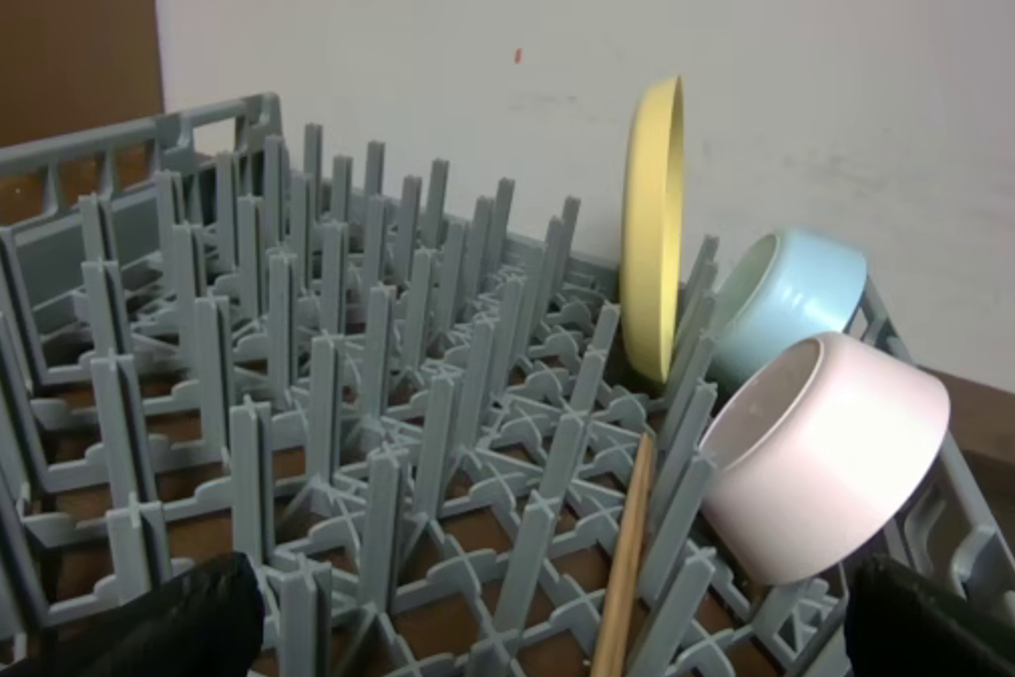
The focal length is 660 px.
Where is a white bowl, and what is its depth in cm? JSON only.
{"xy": [825, 438], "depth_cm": 24.5}
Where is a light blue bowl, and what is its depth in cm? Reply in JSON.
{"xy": [796, 280], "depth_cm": 36.6}
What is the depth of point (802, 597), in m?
0.293
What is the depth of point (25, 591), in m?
0.214
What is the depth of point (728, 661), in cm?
26.0
